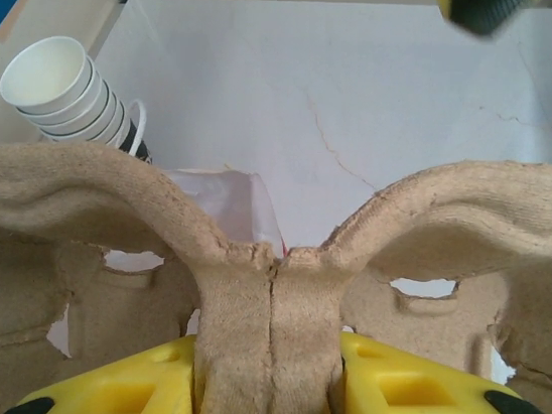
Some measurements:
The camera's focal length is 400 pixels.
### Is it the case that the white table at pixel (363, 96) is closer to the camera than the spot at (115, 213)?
No.

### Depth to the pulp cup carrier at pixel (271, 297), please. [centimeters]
6.8 centimeters.

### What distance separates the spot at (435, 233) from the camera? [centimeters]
8.1 centimeters.

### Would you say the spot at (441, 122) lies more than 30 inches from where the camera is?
No.

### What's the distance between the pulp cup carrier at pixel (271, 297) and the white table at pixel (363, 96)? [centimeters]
50.7 centimeters.

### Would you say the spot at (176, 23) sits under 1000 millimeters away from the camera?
Yes.

